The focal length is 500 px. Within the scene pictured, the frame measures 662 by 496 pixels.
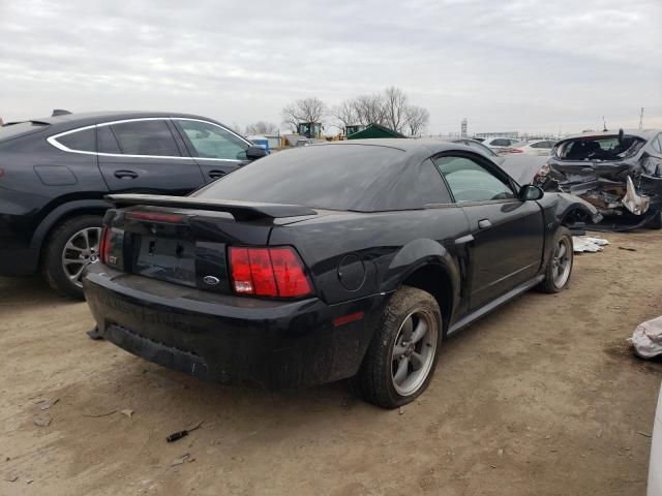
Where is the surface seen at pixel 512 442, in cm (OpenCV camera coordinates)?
(89, 96, 244)

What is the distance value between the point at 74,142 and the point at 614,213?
744 centimetres

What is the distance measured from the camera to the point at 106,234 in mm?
2914

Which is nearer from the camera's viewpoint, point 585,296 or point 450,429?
point 450,429

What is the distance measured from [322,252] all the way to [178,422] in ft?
4.06

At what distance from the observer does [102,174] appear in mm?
4438

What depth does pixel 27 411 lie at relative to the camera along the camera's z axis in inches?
108

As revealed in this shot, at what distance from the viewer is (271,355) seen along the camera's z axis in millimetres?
2139

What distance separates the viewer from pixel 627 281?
5152 millimetres

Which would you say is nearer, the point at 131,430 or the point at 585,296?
the point at 131,430

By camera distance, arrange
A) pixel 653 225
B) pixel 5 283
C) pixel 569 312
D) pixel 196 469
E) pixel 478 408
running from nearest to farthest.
pixel 196 469 < pixel 478 408 < pixel 569 312 < pixel 5 283 < pixel 653 225

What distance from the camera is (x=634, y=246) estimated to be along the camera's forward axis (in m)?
6.84

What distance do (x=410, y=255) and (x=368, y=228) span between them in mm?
309

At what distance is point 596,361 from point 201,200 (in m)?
2.75

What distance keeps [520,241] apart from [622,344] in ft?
3.30

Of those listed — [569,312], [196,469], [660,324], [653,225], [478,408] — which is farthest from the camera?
[653,225]

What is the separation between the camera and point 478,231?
3.24 meters

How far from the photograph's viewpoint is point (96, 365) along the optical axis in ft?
10.7

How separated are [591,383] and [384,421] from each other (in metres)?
1.36

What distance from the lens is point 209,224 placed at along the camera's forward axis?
2.27 m

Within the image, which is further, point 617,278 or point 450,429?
point 617,278

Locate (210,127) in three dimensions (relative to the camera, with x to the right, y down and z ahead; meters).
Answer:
(-1.31, -1.31, 5.42)

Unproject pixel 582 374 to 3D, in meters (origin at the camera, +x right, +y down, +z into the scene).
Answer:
(1.59, 0.80, 3.13)
